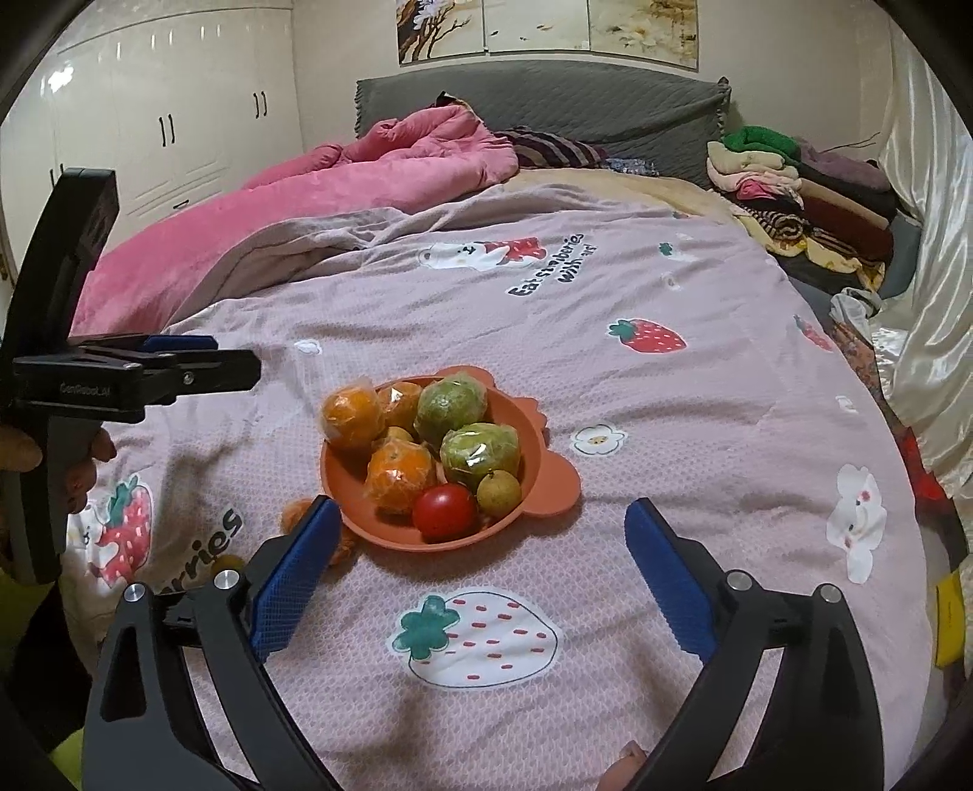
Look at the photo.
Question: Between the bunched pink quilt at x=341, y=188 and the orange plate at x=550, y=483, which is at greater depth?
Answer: The bunched pink quilt.

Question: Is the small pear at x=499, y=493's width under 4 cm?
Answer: Yes.

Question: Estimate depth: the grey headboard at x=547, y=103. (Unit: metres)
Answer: 1.45 m.

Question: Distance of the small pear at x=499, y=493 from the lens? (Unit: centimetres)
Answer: 18 cm.

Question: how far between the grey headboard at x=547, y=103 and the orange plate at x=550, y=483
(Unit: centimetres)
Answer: 204 cm.

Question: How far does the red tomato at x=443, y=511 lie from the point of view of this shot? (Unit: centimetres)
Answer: 18 cm.

